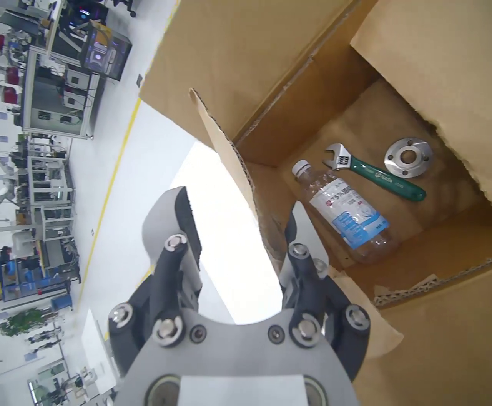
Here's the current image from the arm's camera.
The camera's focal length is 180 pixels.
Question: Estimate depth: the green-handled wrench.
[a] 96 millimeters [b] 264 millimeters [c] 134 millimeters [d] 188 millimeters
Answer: b

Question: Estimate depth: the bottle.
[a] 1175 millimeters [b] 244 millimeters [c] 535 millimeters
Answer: b

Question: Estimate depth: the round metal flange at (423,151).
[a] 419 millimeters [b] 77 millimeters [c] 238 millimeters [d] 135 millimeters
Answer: c

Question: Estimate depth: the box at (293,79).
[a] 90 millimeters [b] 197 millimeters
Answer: b

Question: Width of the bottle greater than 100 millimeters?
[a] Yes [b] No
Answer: b

